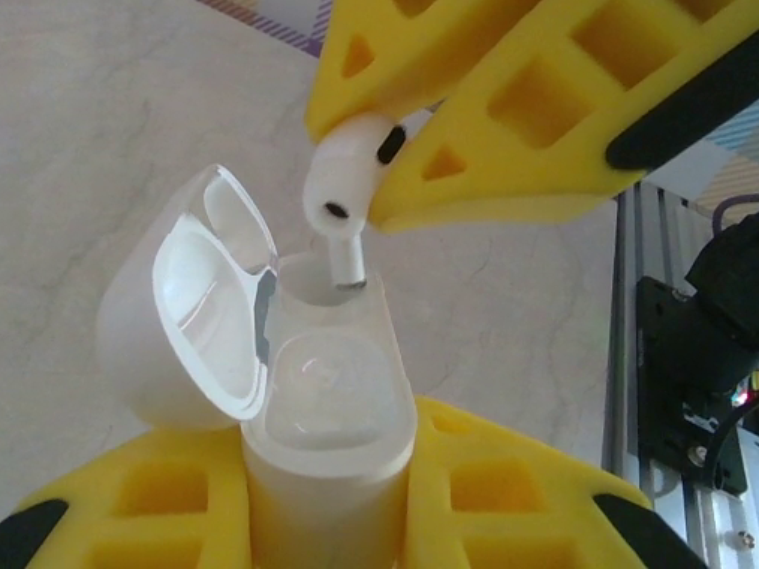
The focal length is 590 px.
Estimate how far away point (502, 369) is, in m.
0.421
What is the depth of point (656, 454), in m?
0.393
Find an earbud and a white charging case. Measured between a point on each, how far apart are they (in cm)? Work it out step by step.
Earbud: pixel (345, 184), depth ≈ 8.6 cm
White charging case: pixel (324, 406), depth ≈ 7.1 cm
Difference in the image plane ≈ 2.8 cm
Depth difference = 8.6 - 7.1 = 1.5 cm
Total distance = sqrt(difference in the image plane^2 + depth difference^2) = sqrt(2.8^2 + 1.5^2) = 3.2 cm
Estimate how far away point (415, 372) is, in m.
0.397
